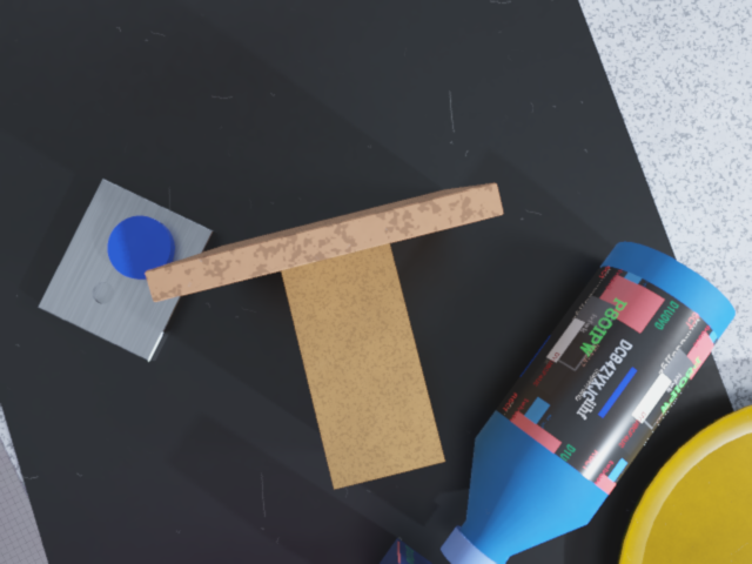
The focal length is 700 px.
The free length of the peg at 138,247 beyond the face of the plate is 0.3 in.
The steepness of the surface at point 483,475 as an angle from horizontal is 64°.
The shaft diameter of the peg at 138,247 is 1.3 in.
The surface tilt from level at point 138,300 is 0°.
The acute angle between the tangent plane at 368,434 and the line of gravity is 90°.
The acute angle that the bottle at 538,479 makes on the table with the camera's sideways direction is 53°.
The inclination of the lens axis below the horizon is 86°.
